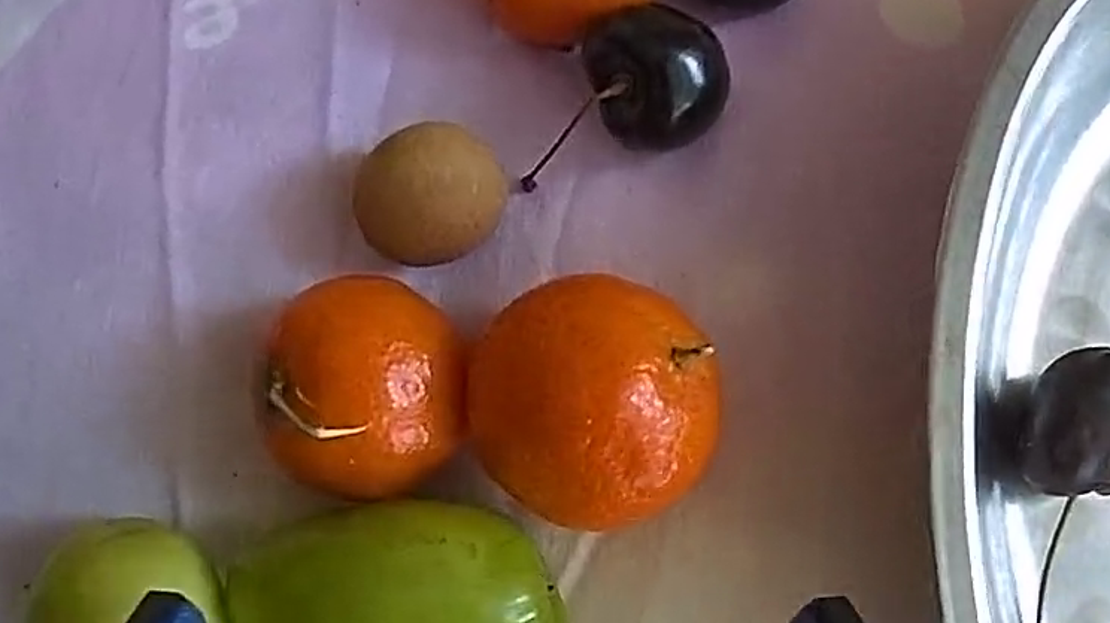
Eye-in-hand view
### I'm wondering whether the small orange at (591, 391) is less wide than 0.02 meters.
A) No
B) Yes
A) No

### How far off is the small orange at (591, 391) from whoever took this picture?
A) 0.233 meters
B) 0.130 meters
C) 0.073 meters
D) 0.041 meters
B) 0.130 meters

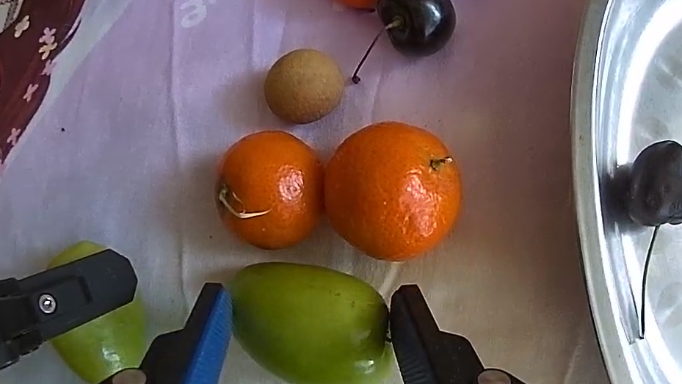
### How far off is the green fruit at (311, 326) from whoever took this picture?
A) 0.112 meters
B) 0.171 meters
A) 0.112 meters

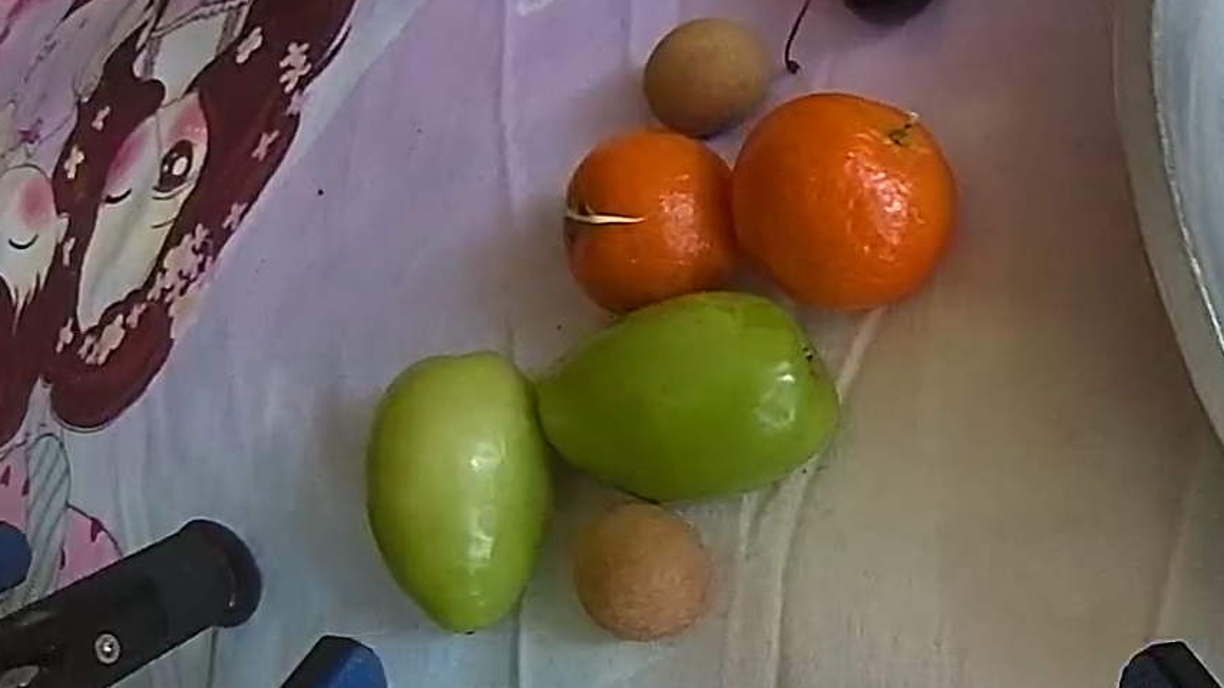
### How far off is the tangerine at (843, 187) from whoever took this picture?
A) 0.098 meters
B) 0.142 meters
B) 0.142 meters

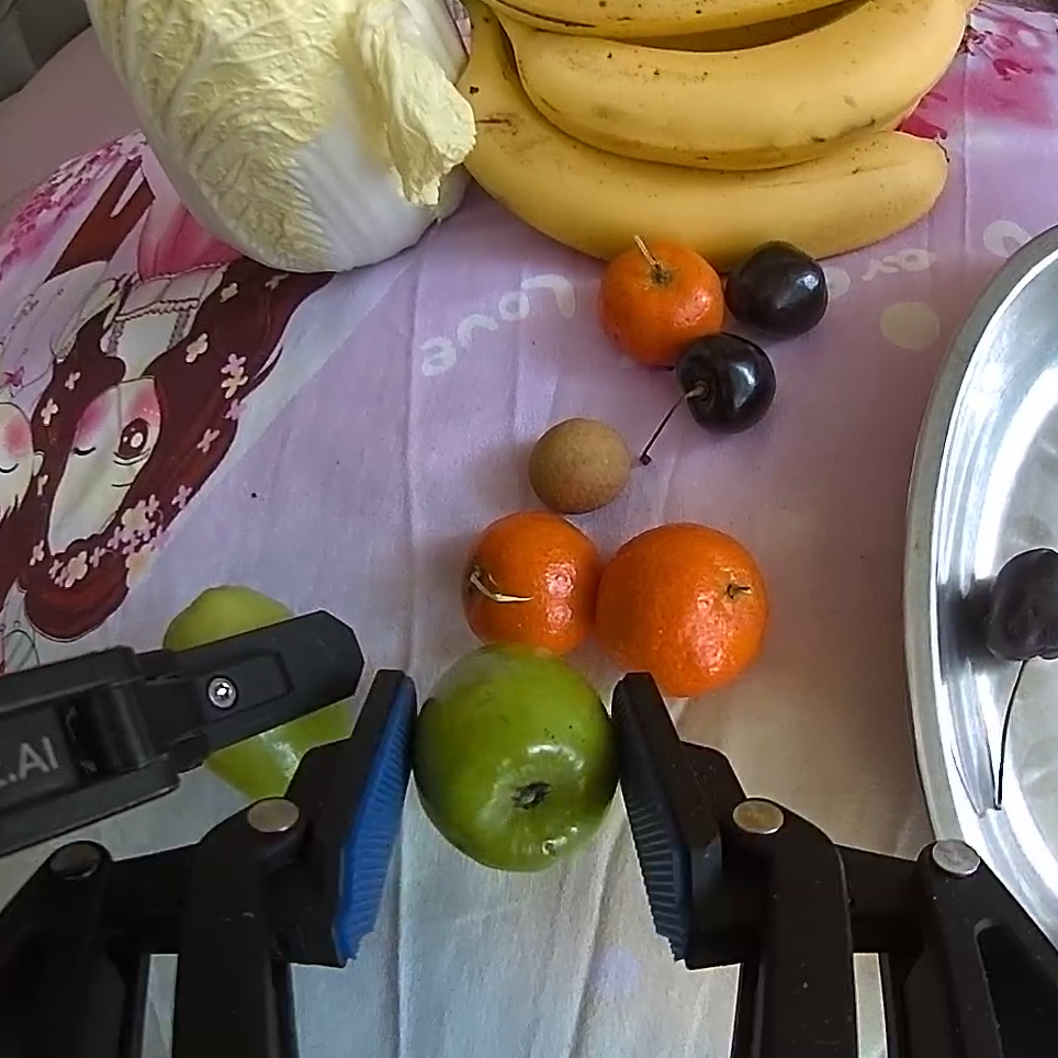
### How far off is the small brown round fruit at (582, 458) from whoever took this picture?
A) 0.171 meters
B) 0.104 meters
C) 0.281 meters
A) 0.171 meters

